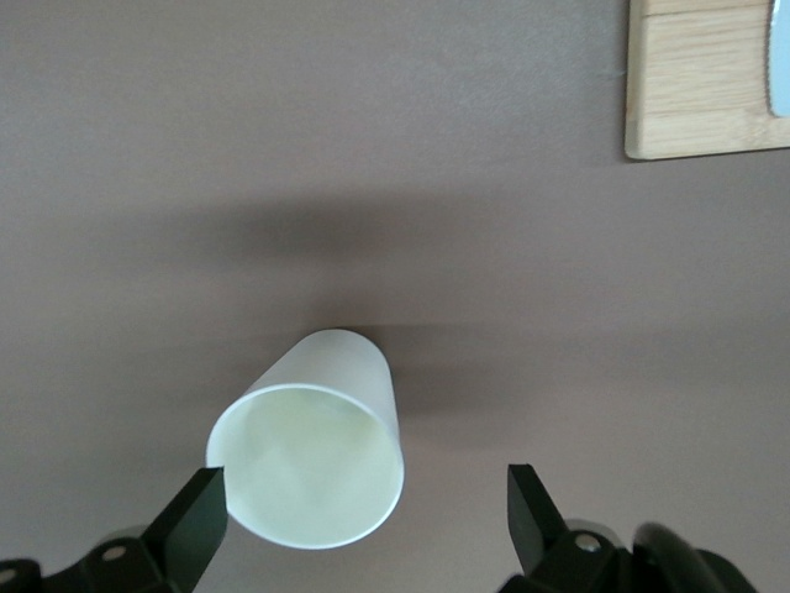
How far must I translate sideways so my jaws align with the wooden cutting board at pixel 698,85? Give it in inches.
5.4 in right
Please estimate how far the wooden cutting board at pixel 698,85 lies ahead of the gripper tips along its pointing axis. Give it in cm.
5.0 cm
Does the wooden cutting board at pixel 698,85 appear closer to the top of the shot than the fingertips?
yes
